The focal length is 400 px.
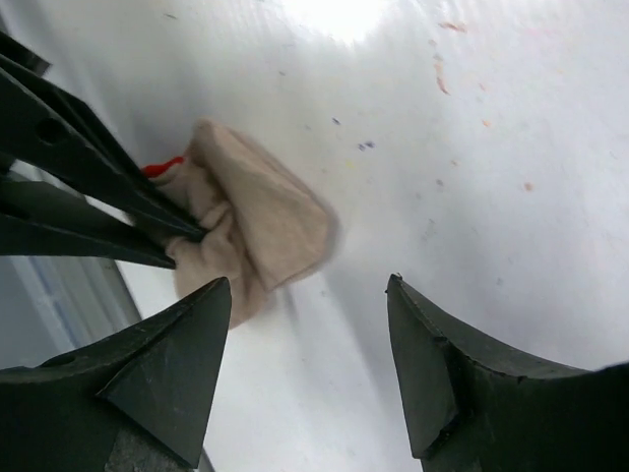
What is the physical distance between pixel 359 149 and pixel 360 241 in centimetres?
4.1

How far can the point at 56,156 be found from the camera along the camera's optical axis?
0.124m

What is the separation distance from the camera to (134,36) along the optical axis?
19.3cm

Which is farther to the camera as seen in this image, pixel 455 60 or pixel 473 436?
pixel 455 60

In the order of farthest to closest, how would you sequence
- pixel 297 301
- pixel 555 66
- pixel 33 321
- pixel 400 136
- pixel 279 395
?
1. pixel 33 321
2. pixel 279 395
3. pixel 297 301
4. pixel 400 136
5. pixel 555 66

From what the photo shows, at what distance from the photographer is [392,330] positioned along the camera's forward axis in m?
0.137

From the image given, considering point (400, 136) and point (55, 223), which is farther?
point (400, 136)

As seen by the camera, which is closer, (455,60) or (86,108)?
(455,60)

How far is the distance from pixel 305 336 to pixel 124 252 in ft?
0.326

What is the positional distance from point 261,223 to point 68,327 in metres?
0.210

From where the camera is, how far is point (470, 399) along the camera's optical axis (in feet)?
0.211

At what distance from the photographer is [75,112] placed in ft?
0.534

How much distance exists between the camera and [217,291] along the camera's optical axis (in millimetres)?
133

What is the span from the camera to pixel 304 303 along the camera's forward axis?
0.204m

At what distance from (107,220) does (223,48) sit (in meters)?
0.090

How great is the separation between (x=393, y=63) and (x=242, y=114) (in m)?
0.072

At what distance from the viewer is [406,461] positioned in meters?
0.211

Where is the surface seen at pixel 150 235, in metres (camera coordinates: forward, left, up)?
(0.178, 0.072, 0.000)

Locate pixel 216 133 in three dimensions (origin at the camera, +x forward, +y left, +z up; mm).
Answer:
(174, 42, 44)

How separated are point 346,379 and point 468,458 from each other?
146mm

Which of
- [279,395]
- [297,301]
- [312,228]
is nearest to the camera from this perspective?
[312,228]

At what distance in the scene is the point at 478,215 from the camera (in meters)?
0.155

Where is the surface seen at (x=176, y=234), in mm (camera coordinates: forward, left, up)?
(176, 60, 1)
